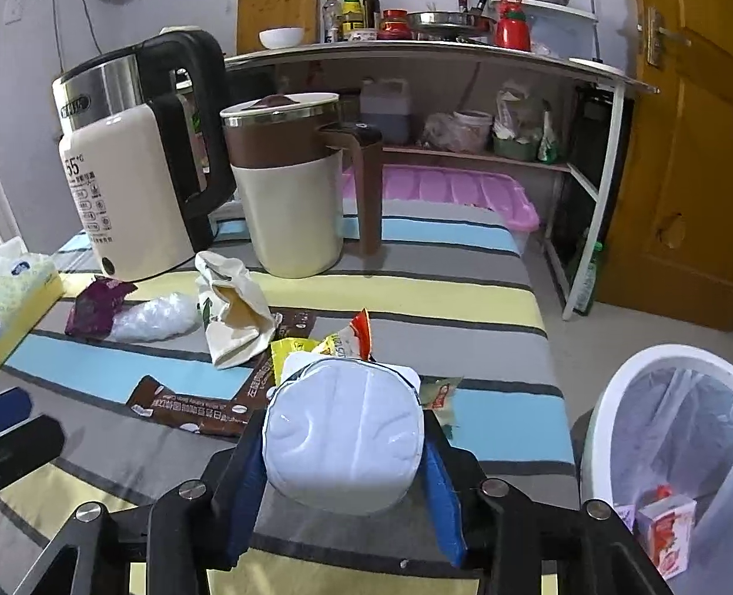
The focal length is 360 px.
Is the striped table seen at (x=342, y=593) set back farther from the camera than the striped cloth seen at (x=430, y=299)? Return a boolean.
False
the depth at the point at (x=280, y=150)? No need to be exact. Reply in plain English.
The distance from the camera to the point at (x=280, y=150) is 0.22 m.
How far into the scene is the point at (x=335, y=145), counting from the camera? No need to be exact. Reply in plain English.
The camera is separated from the point at (x=335, y=145) by 0.22 m.
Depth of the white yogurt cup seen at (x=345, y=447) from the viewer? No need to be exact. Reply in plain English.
In this image, the depth of the white yogurt cup seen at (x=345, y=447) is roughly 0.10 m.
